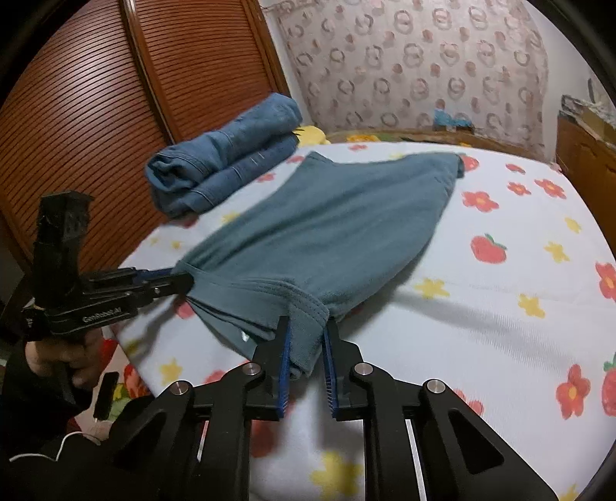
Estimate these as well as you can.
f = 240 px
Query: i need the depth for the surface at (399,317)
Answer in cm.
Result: approximately 14 cm
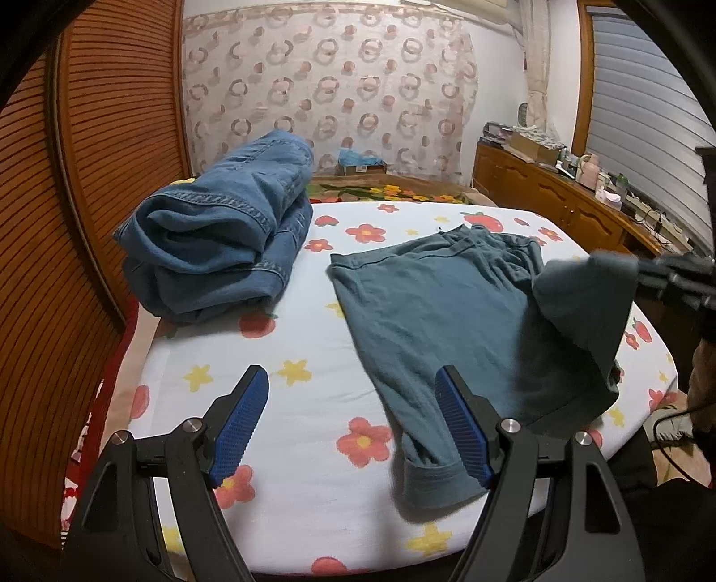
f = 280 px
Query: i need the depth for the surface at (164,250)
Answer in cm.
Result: approximately 19 cm
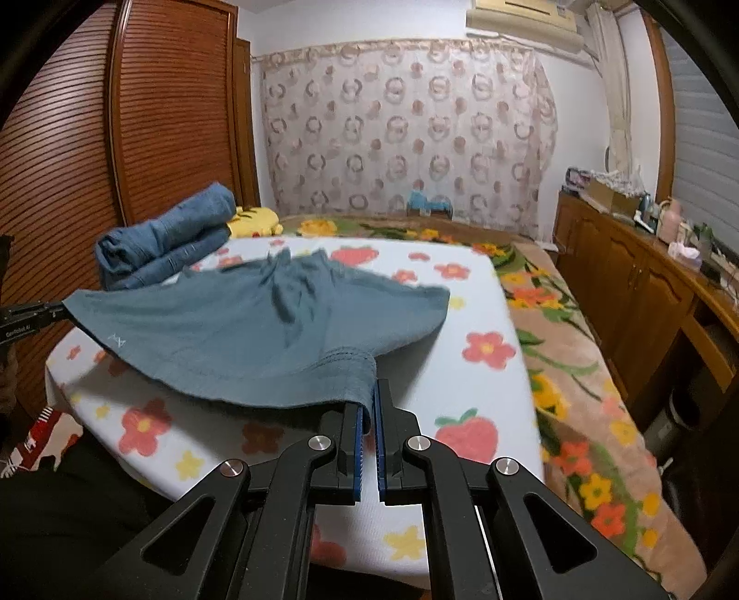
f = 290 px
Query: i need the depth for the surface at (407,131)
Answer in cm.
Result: approximately 169 cm
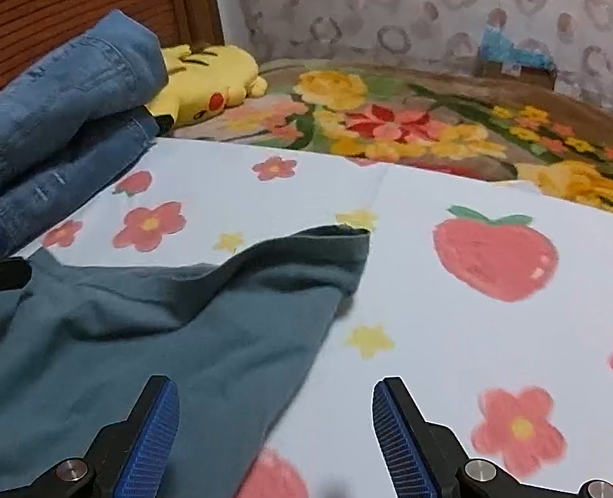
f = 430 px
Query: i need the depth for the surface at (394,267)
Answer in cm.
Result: approximately 24 cm
